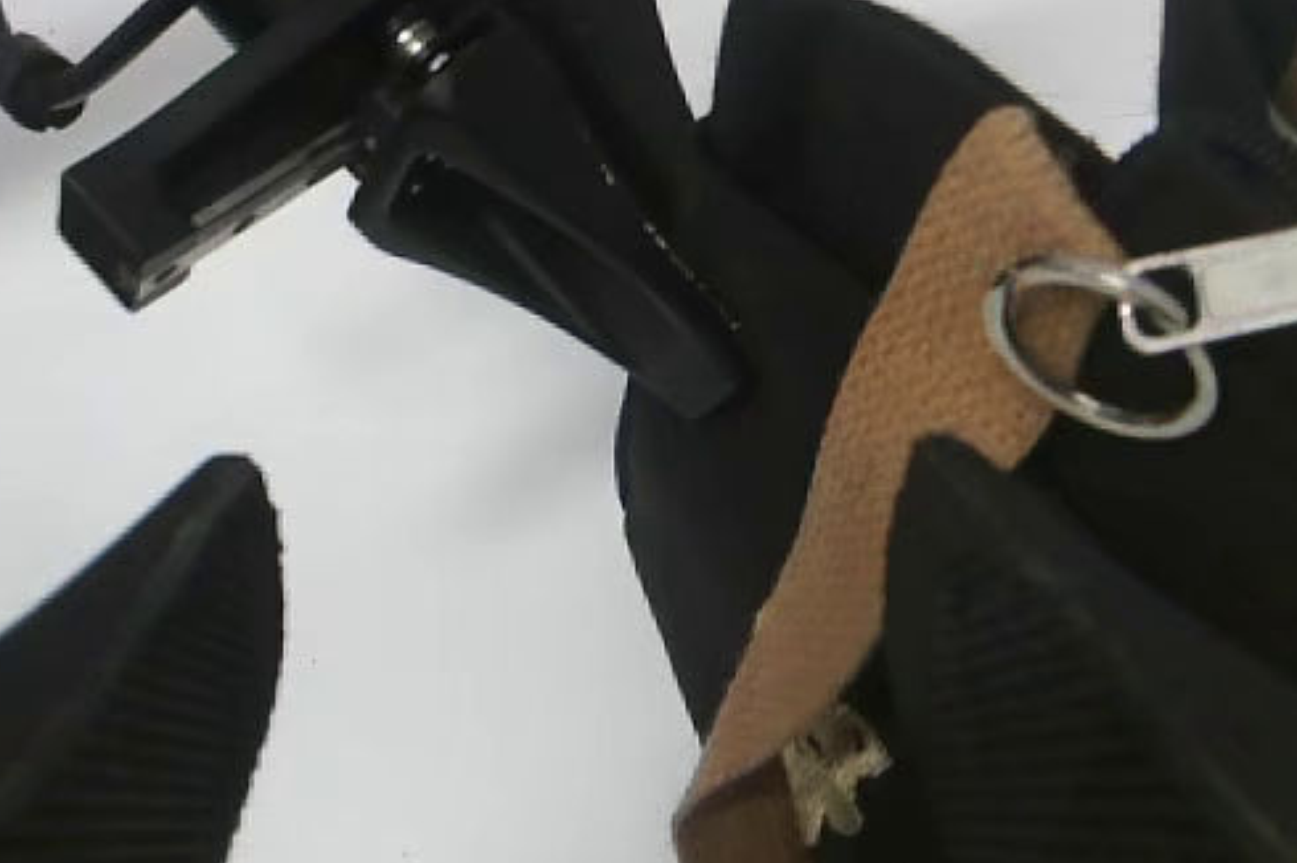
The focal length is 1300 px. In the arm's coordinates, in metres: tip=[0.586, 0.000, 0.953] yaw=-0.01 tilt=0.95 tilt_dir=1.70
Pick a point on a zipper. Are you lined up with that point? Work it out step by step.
Zipper: at (1200, 321)
Where the gripper would land if it went straight down: (712, 765)
Gap right in the picture: about 0.062 m
Gap up in the picture: about 0.023 m
Picture right, in the arm's axes = (cos(yaw), sin(yaw)) = (cos(-0.01), sin(-0.01)) = (1.000, -0.010)
Picture up, in the arm's axes = (-sin(yaw), cos(yaw)) = (0.010, 1.000)
Move = gap right * picture right + gap up * picture up = 0.062 * (1.000, -0.010) + 0.023 * (0.010, 1.000) = (0.062, 0.022) m
Goal = tip + move = (0.586, 0.000) + (0.062, 0.022) = (0.648, 0.022) m
Length of the move = sqrt(0.062^2 + 0.022^2) = 0.066 m
Lined up (within 0.02 m)? 0.066 >= 0.02, so no
